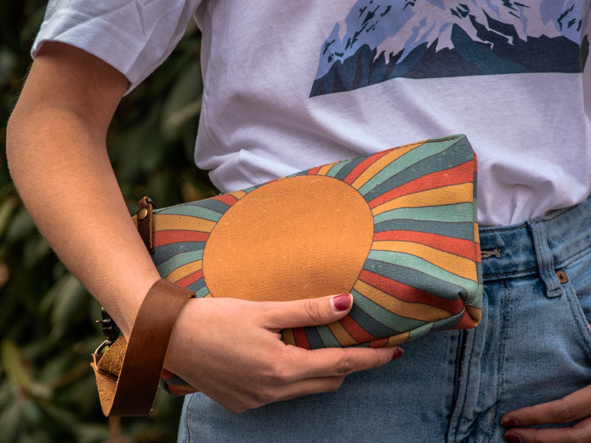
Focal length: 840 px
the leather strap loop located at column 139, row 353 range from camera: 562 millimetres
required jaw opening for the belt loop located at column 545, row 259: 12 millimetres
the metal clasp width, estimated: 13 millimetres
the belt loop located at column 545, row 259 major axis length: 57 millimetres
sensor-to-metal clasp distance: 638 millimetres
